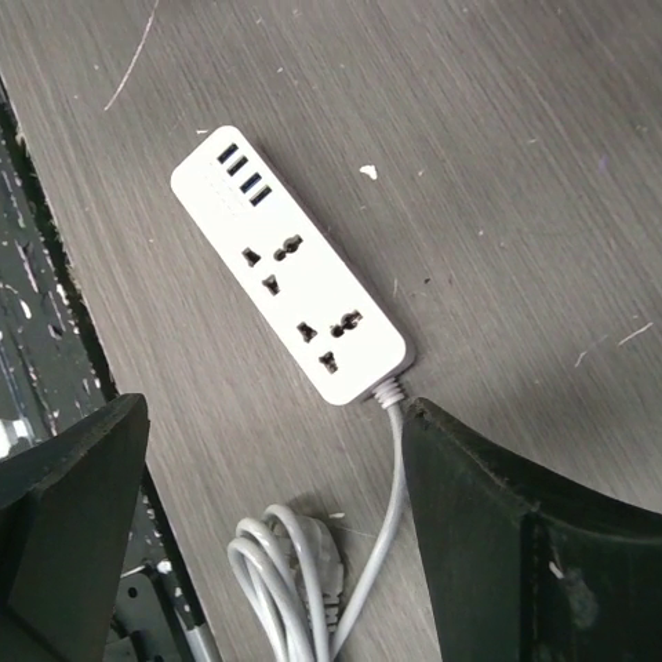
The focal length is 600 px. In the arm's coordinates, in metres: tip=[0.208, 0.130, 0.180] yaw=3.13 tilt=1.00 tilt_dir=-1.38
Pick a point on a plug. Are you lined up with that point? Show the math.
Plug: at (335, 331)
Where the gripper would land, going straight down: (366, 402)
Offset right in the picture ≈ -0.012 m
Offset up in the picture ≈ 0.035 m
Picture right, in the arm's axes = (cos(yaw), sin(yaw)) = (cos(3.13), sin(3.13)) = (-1.000, 0.012)
Picture up, in the arm's axes = (-sin(yaw), cos(yaw)) = (-0.012, -1.000)
Move = offset right · picture right + offset up · picture up = -0.012 · (-1.000, 0.012) + 0.035 · (-0.012, -1.000) = (0.012, -0.035) m
Target = tip + move = (0.208, 0.130) + (0.012, -0.035) = (0.220, 0.095) m
Length of the move = √(0.012² + (-0.035)²) = 0.037 m
Lined up (within 0.02 m)? 0.037 ≥ 0.02, so no
